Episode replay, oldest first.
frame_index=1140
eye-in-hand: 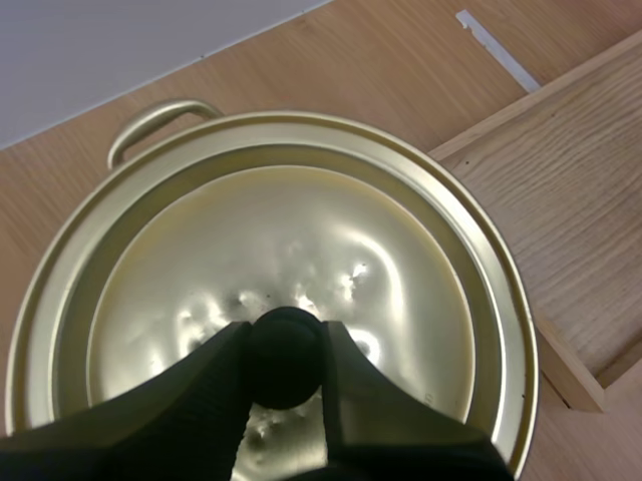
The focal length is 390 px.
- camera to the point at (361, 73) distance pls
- 27.4 cm.
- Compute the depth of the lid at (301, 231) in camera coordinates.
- 14.9 cm.
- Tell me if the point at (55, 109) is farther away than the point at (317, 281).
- Yes.
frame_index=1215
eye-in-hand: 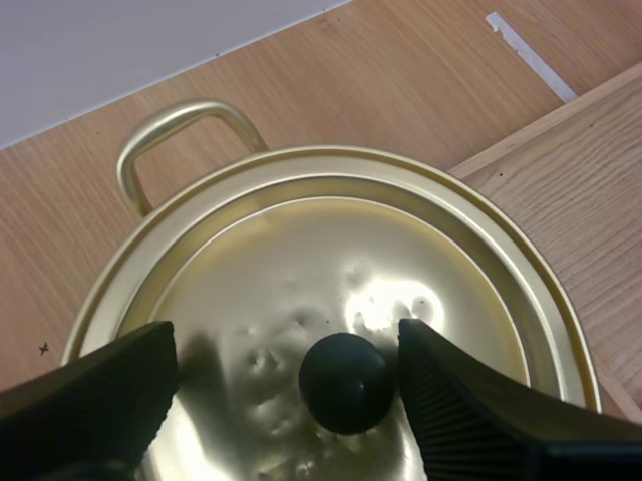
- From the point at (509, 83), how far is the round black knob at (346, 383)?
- 24.7 cm.
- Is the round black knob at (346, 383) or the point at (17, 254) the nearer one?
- The round black knob at (346, 383).
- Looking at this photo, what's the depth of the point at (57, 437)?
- 6.6 cm.
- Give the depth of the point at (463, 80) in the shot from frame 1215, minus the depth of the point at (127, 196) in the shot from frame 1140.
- 11.6 cm.
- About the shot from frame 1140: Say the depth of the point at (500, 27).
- 29.6 cm.
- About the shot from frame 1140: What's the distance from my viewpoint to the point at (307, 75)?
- 27.0 cm.
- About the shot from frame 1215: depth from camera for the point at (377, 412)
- 10.3 cm.
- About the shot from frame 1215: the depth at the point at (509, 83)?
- 26.3 cm.
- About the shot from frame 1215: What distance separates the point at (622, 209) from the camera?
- 22.8 cm.
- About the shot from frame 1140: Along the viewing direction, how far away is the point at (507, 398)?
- 14.1 cm.
